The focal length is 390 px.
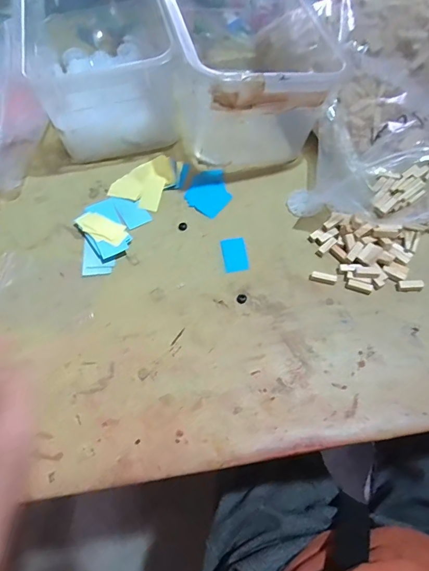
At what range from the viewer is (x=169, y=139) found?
1.650 feet

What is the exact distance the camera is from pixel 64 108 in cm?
48.6

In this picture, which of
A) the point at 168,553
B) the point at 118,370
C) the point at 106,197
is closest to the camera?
the point at 118,370

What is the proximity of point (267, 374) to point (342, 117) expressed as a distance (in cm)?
32.3

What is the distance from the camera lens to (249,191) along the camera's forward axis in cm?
47.9

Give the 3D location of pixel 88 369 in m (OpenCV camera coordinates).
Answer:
(-0.121, 0.080, 0.372)

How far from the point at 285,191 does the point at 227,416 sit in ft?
0.907

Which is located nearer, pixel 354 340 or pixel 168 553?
pixel 354 340

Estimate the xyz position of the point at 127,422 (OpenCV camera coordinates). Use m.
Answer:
(-0.078, 0.122, 0.347)

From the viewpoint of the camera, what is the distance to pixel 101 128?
50.2 centimetres

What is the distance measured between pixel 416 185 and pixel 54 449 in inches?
18.66

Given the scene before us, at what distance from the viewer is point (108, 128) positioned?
0.502m

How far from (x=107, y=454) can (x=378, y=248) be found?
334 mm

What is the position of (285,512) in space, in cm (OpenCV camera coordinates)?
(8.2, 26.4, 45.2)

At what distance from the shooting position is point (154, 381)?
36.4 cm

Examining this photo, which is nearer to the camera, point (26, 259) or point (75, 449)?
point (75, 449)

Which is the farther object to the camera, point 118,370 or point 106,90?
point 106,90

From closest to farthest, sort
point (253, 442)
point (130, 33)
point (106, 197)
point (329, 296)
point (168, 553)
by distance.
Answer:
point (253, 442) → point (329, 296) → point (106, 197) → point (130, 33) → point (168, 553)

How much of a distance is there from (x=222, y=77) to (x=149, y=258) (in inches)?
7.72

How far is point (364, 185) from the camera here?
453 millimetres

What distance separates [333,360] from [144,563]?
2.681 ft

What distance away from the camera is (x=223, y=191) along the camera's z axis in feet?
1.579

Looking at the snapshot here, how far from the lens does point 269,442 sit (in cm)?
33.3
